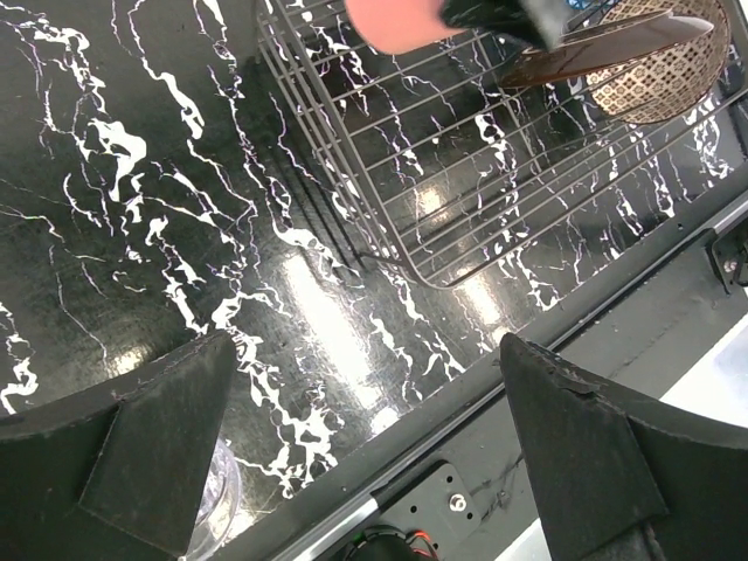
Will the fingertips go beyond the rack located at (440, 166) if the gripper is pushed forward 60 cm?
A. Yes B. No
-> A.
Given the fingertips' 30 cm straight-line range, does the salmon-pink cup located at (395, 26) lie out of range?
A. Yes B. No
-> B.
Left or right in the image: which way should the rack located at (440, 166) be moved to line up with the gripper?
A. left B. right
-> A.
Picture-wise, is the rack located at (440, 166) up or down from the salmon-pink cup located at (395, 26)?
A. down B. up
-> A.
